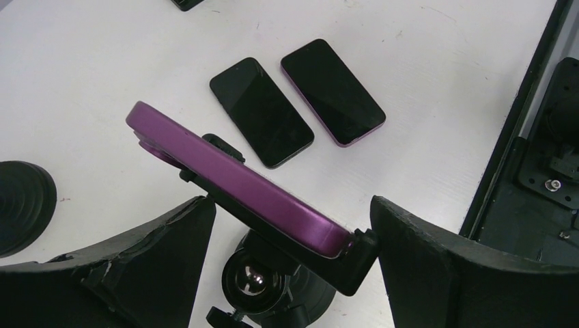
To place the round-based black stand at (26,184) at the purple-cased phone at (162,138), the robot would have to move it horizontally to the right in the image.
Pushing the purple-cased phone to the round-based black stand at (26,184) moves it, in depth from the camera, farther
